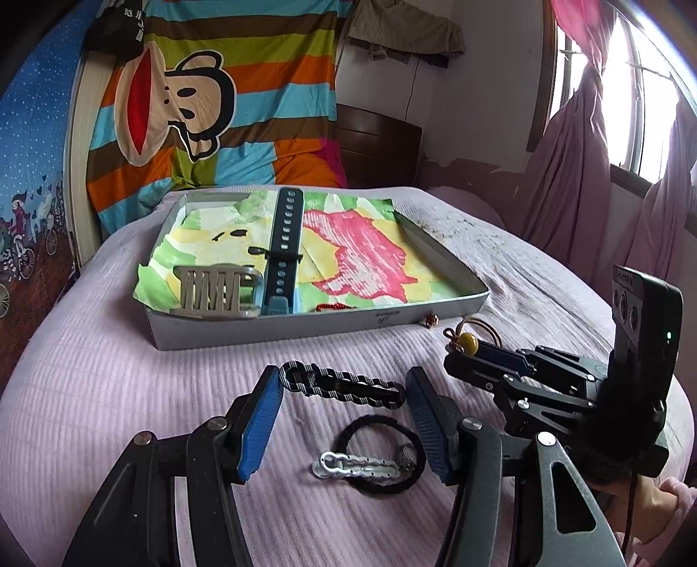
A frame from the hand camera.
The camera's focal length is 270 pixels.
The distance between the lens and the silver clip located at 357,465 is 132 millimetres.
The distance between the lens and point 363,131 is 1415 millimetres.
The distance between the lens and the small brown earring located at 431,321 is 246 millimetres.
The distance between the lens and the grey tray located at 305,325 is 190 millimetres.
